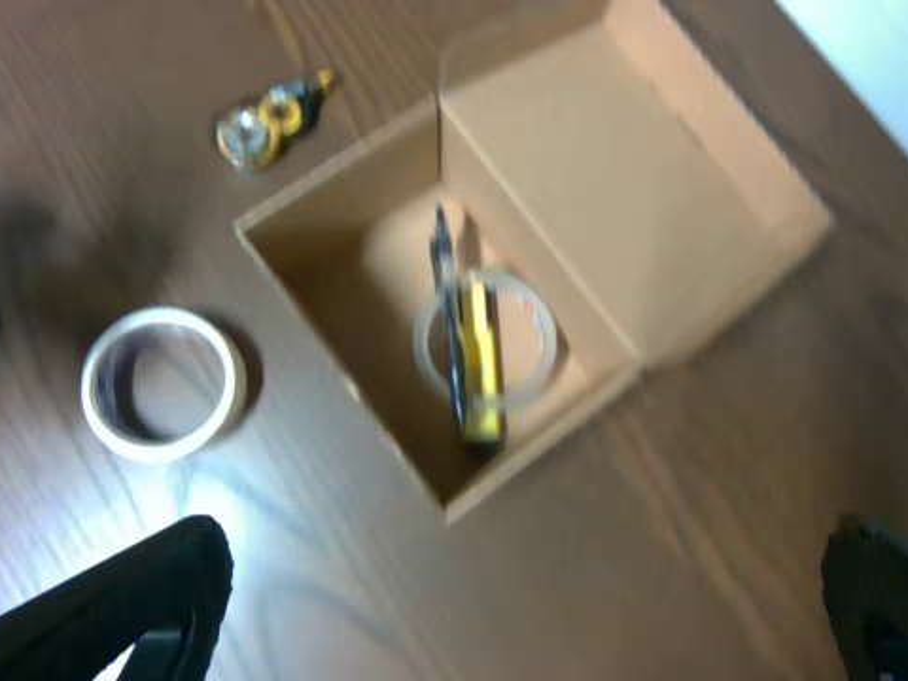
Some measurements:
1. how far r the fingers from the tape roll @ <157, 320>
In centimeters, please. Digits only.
37.6
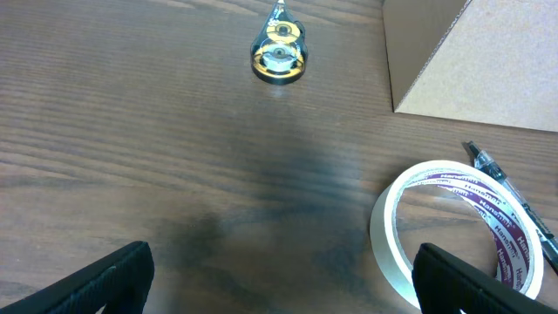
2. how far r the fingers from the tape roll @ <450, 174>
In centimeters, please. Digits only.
14.2
